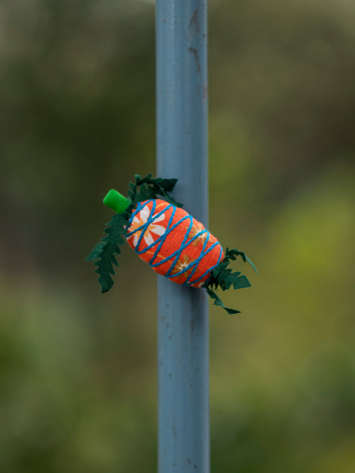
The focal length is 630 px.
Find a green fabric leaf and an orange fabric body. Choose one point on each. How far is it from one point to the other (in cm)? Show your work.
Green fabric leaf: pixel (109, 250), depth ≈ 48.6 cm
Orange fabric body: pixel (173, 243), depth ≈ 49.5 cm
Gap across the image ≈ 4.9 cm
Depth gap = 49.5 - 48.6 = 0.9 cm
Total distance = √(gap across the image² + depth gap²) = √(4.9² + 0.9²) = 5.0 cm
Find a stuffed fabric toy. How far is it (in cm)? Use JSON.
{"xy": [165, 241], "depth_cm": 49.5}
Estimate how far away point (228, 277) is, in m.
0.498
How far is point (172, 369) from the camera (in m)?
0.527
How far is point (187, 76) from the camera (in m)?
0.517
